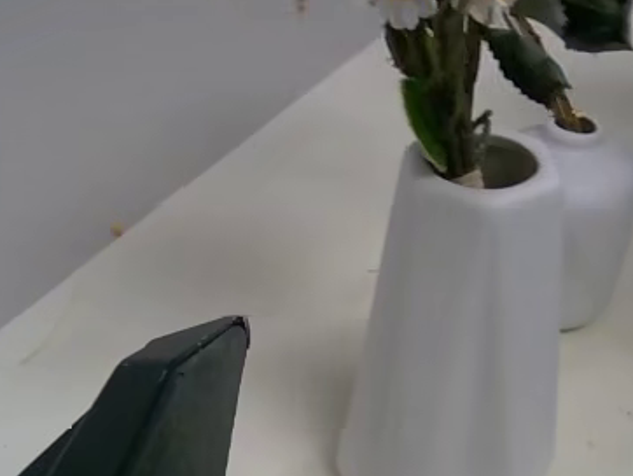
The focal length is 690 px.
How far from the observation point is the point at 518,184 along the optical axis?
171 mm

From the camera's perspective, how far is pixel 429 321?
184 mm

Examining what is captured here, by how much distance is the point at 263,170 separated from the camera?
0.450m

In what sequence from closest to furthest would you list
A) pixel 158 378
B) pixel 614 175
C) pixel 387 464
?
1. pixel 158 378
2. pixel 387 464
3. pixel 614 175

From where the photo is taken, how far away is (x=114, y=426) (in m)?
0.070

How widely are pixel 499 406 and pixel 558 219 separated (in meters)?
0.057

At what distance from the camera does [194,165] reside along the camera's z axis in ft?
1.508

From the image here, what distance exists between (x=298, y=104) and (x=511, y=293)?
1.210 feet

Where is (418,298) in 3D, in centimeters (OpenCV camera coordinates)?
(2.7, 1.6, 18.3)

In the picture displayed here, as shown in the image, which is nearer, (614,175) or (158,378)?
(158,378)

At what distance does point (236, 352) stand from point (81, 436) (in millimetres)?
32

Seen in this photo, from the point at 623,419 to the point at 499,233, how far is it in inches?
6.14

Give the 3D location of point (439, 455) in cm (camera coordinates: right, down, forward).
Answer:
(3.7, 6.6, 20.2)

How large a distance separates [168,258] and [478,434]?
23.0 centimetres

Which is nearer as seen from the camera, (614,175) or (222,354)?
(222,354)

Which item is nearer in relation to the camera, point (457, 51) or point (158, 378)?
point (158, 378)

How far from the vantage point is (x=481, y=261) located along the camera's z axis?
0.171 m

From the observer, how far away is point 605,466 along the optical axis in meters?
0.256

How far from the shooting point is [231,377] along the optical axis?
9.6 cm

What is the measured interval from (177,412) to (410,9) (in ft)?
0.369

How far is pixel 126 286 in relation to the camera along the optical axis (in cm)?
36.6

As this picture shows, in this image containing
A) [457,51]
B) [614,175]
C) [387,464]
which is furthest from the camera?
[614,175]

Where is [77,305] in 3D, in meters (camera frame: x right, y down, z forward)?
(-0.116, 0.034, 0.355)
